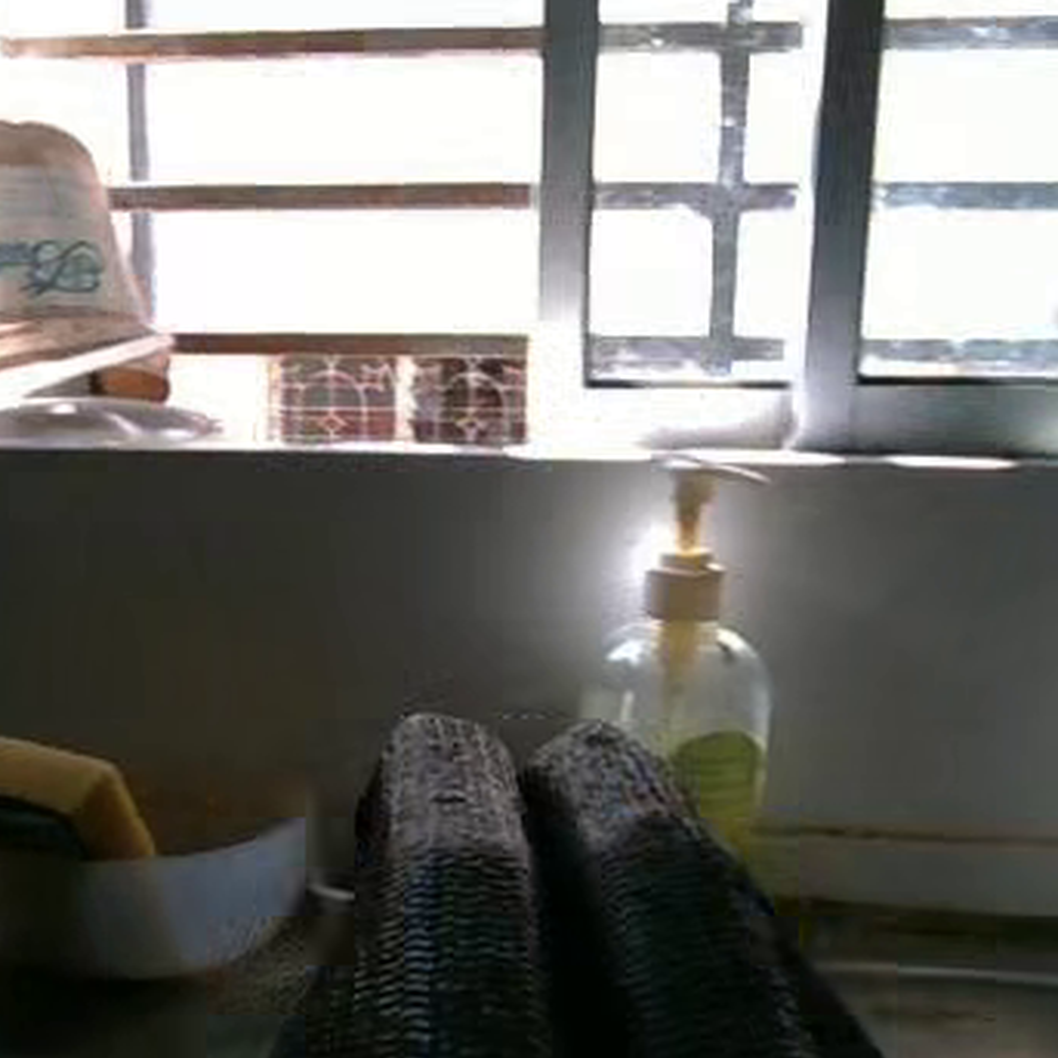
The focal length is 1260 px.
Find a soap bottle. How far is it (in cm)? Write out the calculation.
Position in the image: (680, 704)
Opposite edges: (606, 653), (763, 662)
Apparent size = √((763 - 606)² + (662 - 653)²) = 157 px
Real size ≈ 5.8 cm
Distance from the camera = focal length · real size / apparent size = 1260 · 5.8 / 157 = 46.5 cm
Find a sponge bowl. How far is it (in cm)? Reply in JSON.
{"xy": [128, 874], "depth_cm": 43.6}
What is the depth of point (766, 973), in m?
0.066
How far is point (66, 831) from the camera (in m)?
0.428
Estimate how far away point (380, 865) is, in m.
0.077
